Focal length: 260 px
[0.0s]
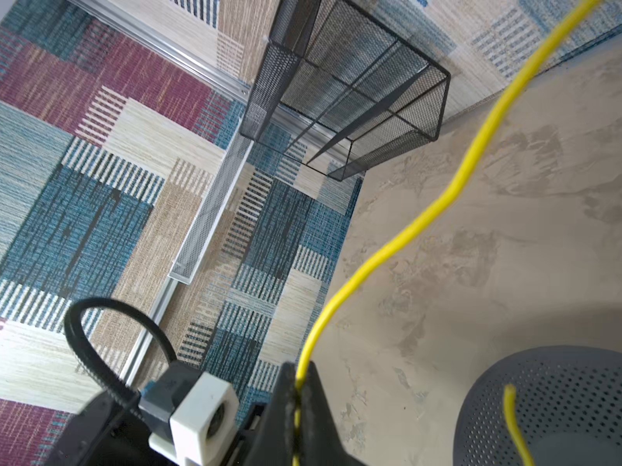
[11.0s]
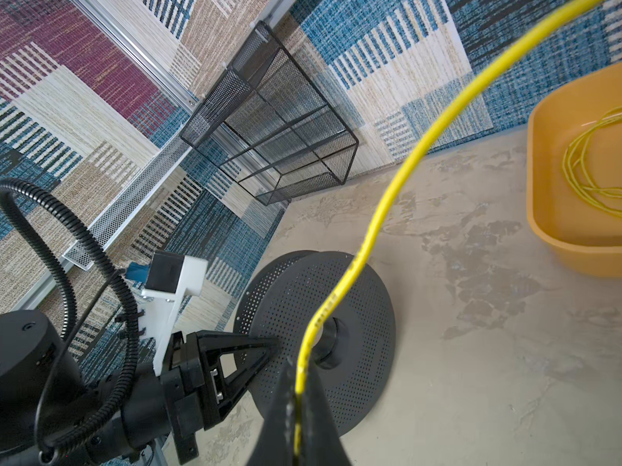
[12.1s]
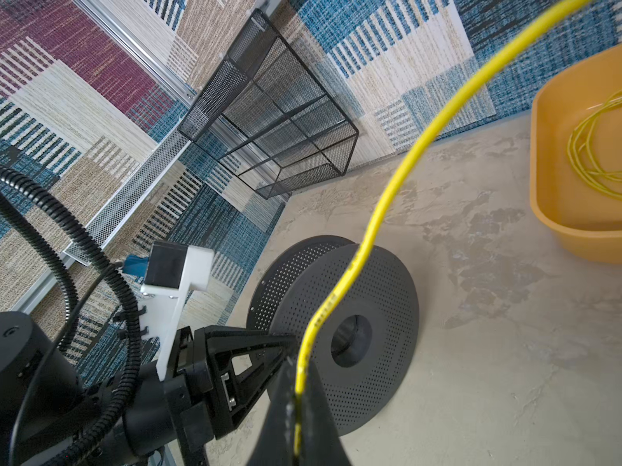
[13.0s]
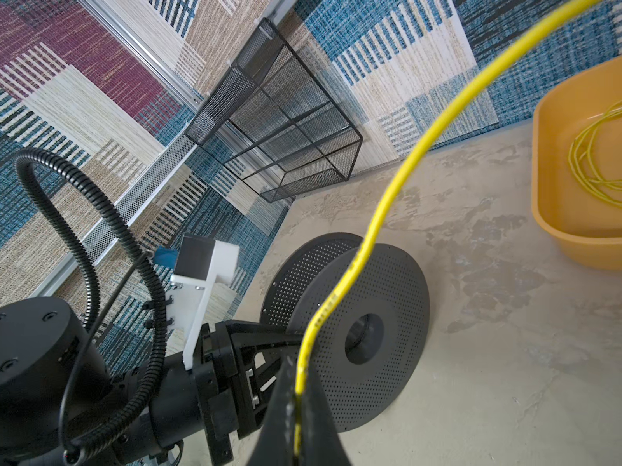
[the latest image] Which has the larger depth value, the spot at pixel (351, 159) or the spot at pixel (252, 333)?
The spot at pixel (351, 159)

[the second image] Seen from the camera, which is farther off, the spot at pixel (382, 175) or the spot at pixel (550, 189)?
The spot at pixel (382, 175)

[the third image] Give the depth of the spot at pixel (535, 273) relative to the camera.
12.0 inches

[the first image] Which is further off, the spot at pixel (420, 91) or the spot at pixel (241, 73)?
The spot at pixel (241, 73)

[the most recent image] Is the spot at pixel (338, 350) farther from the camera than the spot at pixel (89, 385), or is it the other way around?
The spot at pixel (338, 350)

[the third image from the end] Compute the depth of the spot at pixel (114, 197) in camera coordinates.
25.3 inches

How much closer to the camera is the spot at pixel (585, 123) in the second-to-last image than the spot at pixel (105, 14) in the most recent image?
11.4 inches

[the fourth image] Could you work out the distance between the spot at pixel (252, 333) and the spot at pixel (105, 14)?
34.2 inches

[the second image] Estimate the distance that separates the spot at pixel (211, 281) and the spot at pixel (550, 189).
30.3 inches

